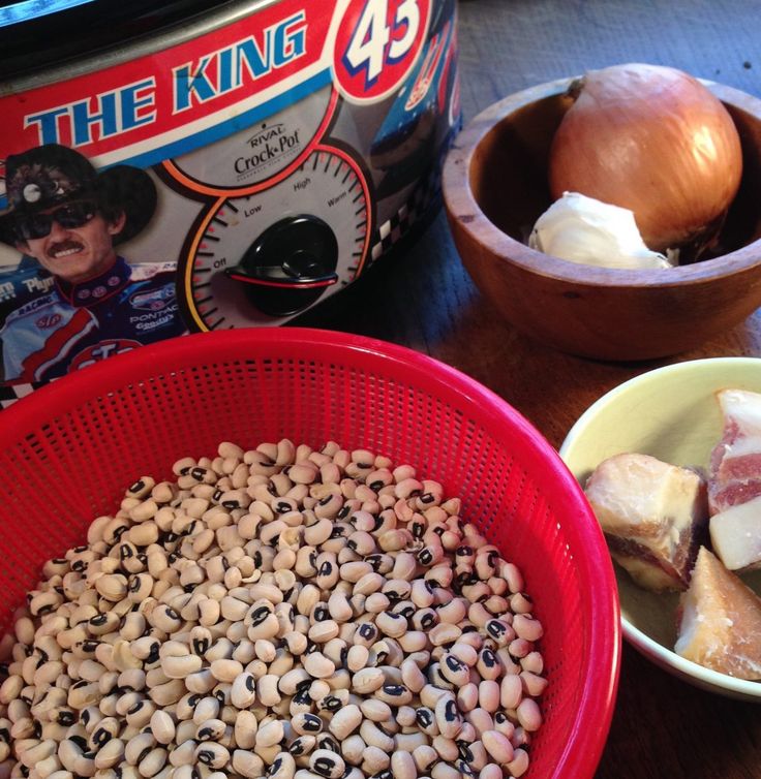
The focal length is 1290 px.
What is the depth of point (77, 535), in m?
0.558
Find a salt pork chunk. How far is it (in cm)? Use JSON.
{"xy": [650, 517], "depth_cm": 49.0}
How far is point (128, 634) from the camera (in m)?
0.514
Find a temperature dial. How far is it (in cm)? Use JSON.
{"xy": [279, 245], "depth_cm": 54.3}
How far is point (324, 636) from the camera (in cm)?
50.4
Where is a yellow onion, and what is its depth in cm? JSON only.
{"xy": [650, 151], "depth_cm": 57.2}
